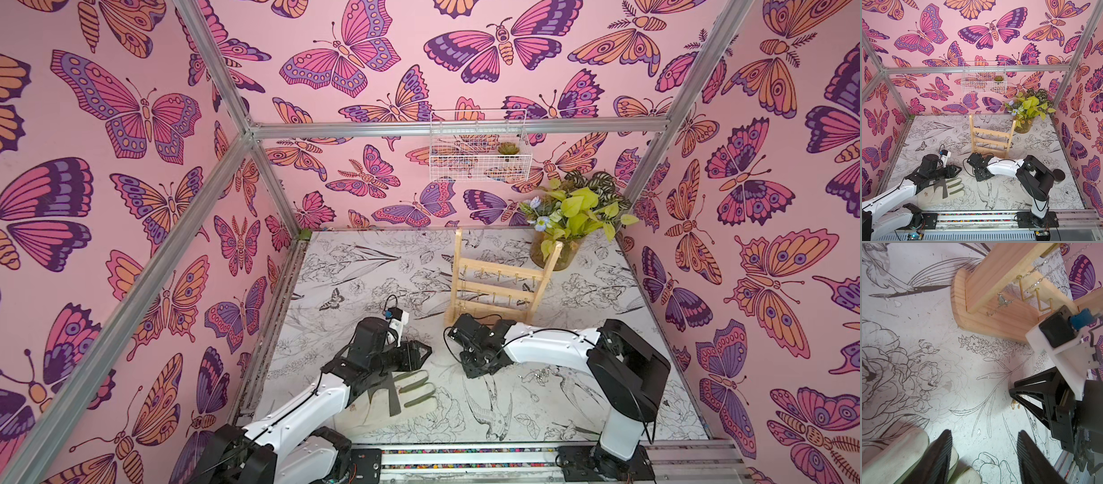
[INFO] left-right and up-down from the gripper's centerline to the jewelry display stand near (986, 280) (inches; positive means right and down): [0, -4]
